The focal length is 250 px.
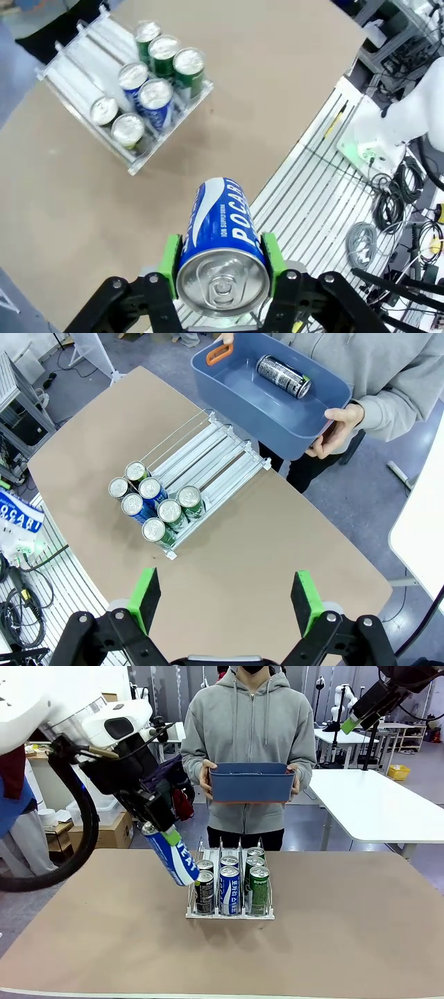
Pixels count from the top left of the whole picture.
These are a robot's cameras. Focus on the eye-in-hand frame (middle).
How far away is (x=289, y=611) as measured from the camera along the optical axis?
23.14 inches

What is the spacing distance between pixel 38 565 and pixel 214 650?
0.681 meters

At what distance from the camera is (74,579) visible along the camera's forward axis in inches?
29.33

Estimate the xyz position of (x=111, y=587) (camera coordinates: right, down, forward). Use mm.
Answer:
(-300, 227, 614)

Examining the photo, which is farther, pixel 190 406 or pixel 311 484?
pixel 311 484

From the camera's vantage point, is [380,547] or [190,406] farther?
[380,547]

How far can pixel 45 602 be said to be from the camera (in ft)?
2.361

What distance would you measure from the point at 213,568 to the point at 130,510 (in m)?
0.255

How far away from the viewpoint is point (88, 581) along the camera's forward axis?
2.436ft

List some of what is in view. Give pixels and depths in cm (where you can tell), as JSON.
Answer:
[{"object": "bin", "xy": [326, 392], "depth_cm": 48.4}, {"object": "clear three-lane dispenser", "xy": [205, 454]}]

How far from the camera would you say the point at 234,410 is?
19.53 inches

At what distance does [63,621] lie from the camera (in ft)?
2.302

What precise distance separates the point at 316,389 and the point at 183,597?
1.972 feet

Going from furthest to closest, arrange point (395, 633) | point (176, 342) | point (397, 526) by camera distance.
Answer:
point (176, 342)
point (395, 633)
point (397, 526)

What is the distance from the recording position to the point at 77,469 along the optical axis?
2.376ft

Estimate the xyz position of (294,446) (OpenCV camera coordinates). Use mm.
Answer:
(138, -111, 451)

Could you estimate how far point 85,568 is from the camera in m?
0.628

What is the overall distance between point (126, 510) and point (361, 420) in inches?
20.99
